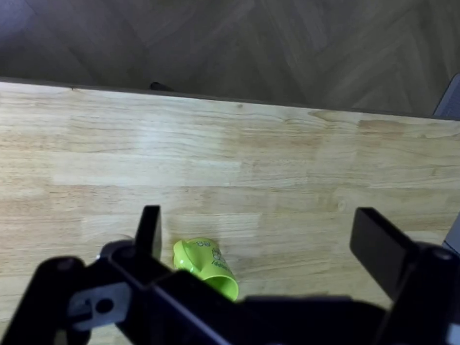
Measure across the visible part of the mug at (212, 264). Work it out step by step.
Physical span ≈ 10.2 cm
Opposite edges: (175, 243), (233, 276)
Span in pixels = √((233 - 175)² + (276 - 243)²) = 67 px
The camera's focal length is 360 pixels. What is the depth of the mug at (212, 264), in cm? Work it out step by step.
Depth = focal length · physical span / span in pixels = 360 · 10.2 / 67 = 54.8 cm
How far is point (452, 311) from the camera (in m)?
0.085
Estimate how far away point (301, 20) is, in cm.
118.6
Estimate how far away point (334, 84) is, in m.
1.325
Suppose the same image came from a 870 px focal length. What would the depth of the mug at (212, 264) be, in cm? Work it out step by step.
Depth = focal length · physical span / span in pixels = 870 · 10.2 / 67 = 132.4 cm
